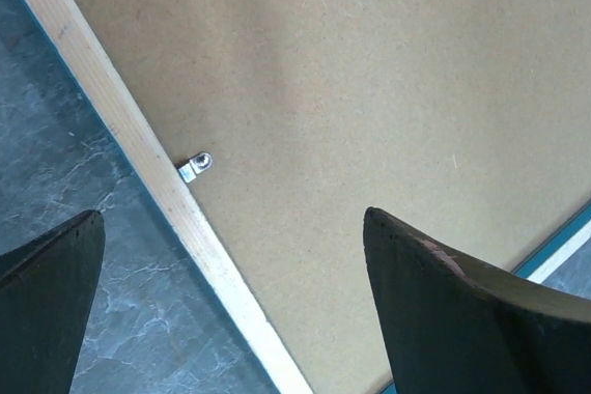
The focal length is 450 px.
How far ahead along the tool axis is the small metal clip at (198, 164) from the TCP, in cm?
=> Estimated 4.9 cm.
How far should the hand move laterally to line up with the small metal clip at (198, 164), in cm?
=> I'd say 1.5 cm left.
